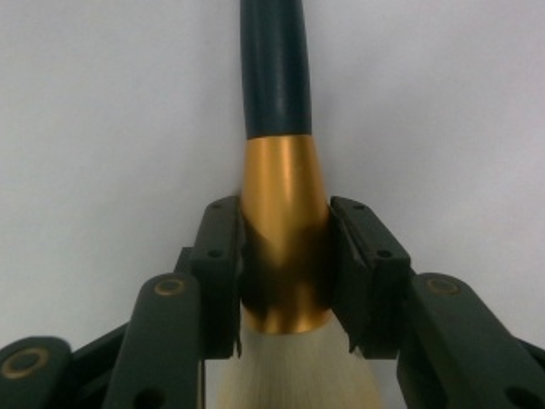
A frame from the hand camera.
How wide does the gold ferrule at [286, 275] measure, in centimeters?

Maybe 1.8cm.

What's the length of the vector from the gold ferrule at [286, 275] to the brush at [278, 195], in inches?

That's roughly 0.7in.

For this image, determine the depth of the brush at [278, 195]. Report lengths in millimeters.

I'd say 77mm.

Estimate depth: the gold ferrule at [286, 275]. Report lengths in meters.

0.079m from the camera.

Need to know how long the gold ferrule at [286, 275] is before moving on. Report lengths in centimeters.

Approximately 4.3cm.

